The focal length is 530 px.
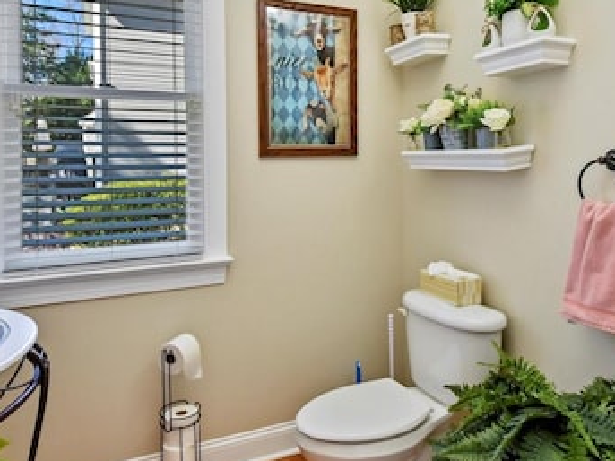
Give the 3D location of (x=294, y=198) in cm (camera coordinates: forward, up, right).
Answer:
(231, 15, -5)

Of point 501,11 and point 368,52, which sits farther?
point 368,52

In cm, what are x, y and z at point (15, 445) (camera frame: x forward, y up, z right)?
(201, -74, -102)

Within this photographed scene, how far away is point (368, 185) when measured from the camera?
2.44 m

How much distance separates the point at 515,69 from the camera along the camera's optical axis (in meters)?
1.66

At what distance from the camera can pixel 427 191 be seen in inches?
92.0

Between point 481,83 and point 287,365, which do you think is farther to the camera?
point 287,365

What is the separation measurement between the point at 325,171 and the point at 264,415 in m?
1.07

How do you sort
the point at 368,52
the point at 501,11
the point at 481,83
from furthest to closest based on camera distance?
the point at 368,52 > the point at 481,83 > the point at 501,11

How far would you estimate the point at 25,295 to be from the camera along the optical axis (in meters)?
1.93

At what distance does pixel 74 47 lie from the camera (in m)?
1.92

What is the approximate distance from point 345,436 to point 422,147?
3.70 feet

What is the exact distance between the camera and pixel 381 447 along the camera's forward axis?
1776 millimetres

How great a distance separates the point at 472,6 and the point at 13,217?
188 cm

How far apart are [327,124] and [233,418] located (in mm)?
1302

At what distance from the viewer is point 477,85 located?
196 cm

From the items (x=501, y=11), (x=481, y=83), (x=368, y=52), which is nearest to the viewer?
(x=501, y=11)

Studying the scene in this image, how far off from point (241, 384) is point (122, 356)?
500 millimetres

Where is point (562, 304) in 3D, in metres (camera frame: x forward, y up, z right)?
(1.66, -0.22, 0.79)

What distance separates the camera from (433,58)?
7.12 feet

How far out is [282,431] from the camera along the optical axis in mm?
2409

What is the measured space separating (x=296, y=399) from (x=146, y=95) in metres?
1.44
